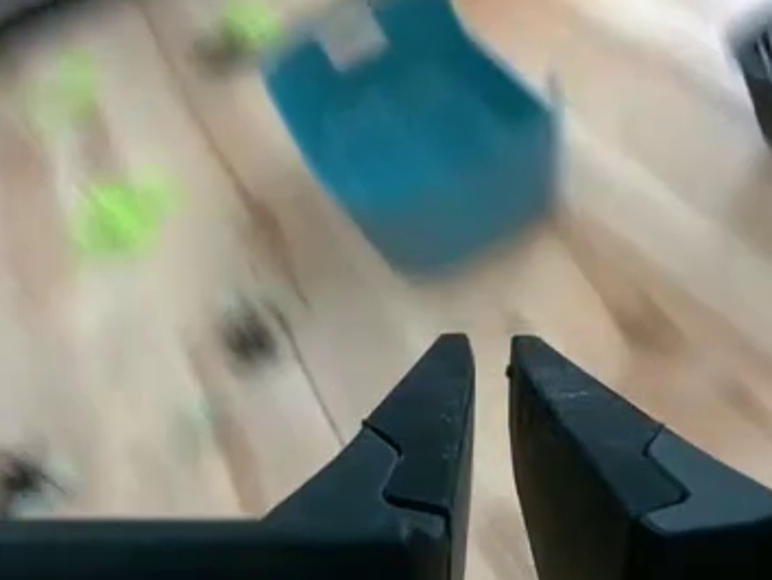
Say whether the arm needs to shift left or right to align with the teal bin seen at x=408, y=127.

left

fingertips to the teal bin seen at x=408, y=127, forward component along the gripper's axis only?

261 millimeters

